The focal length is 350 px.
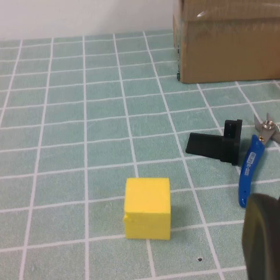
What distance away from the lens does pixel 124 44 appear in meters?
0.546

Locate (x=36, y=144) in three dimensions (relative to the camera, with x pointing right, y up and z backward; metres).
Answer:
(-0.109, -0.005, -0.374)

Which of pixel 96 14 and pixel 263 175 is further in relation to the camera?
pixel 96 14

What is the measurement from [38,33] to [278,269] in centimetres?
57.6

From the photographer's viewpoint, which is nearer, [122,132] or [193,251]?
[193,251]

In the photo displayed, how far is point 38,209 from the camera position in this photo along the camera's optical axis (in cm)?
30.7

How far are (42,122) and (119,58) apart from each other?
0.167 meters

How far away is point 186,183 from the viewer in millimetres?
322

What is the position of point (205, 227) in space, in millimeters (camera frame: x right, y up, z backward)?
(53, -71, -285)

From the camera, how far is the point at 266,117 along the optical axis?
1.280 ft

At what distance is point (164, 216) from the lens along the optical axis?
0.257 m

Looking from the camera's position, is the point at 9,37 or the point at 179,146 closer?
the point at 179,146

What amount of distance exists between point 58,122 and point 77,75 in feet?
0.336

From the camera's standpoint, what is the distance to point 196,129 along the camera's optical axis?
0.383m

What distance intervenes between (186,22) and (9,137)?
0.767 ft

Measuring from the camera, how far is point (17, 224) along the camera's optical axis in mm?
296

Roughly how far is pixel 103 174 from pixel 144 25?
332mm

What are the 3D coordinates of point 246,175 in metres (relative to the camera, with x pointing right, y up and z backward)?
(0.095, -0.032, -0.317)

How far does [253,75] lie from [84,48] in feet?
0.832

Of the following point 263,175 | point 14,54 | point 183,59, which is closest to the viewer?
point 263,175

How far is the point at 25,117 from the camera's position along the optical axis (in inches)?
16.21

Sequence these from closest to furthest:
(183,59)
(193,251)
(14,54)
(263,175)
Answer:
(193,251), (263,175), (183,59), (14,54)

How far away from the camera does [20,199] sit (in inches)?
12.49
